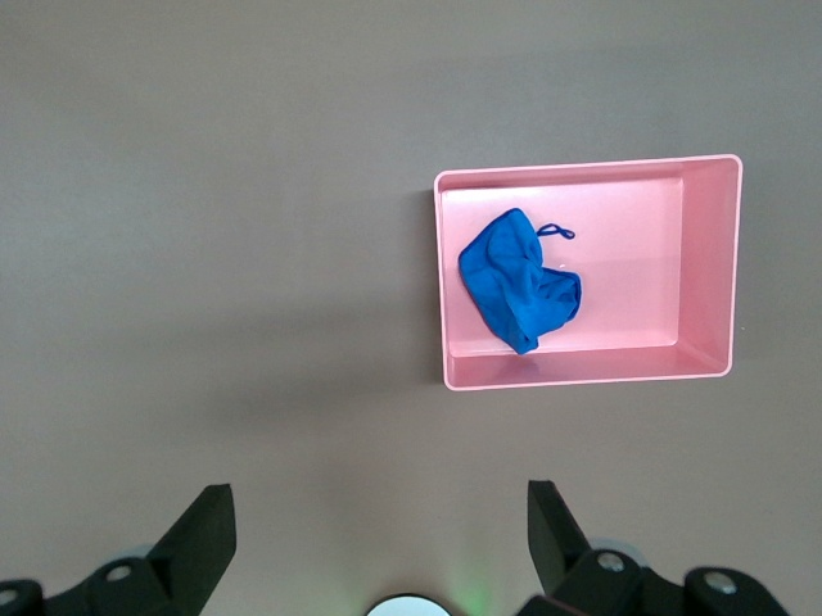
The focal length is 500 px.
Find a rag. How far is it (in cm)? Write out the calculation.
Pixel: (519, 280)
Endpoints: (487, 226), (566, 323)
Size in the image = √((566 − 487)² + (323 − 226)²) = 125 px
Physical size ≈ 15.2 cm
Depth = focal length × physical size ÷ size in the image = 500 × 15.2 ÷ 125 = 60.8 cm
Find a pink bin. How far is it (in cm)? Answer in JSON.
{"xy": [591, 374], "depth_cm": 57.6}
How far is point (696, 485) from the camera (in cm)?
68.3
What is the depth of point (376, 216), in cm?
62.4
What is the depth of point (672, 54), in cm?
58.1
